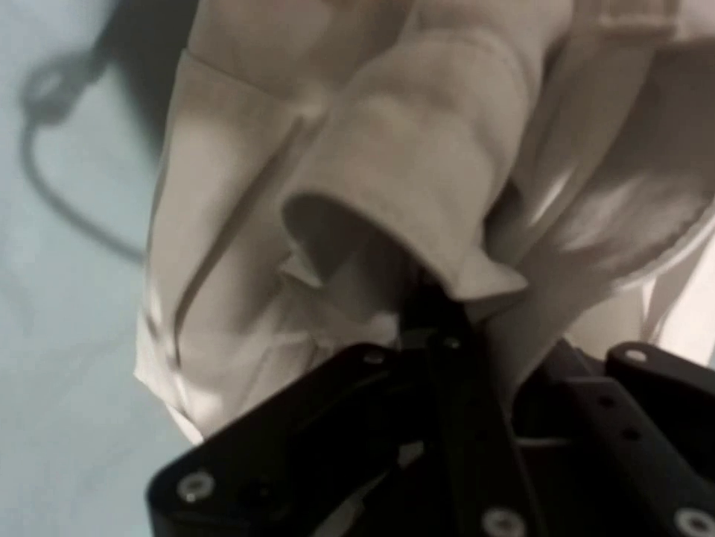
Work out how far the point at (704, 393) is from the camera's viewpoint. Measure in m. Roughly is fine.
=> Estimated at 0.11 m.
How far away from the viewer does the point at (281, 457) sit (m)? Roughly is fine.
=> It's 0.09 m away.
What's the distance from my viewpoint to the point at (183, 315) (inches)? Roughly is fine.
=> The point at (183, 315) sits about 7 in away.
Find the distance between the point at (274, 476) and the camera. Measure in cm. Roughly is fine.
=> I'd estimate 9 cm.
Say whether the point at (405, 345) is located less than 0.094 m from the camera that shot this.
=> no
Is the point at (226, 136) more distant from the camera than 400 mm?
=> no
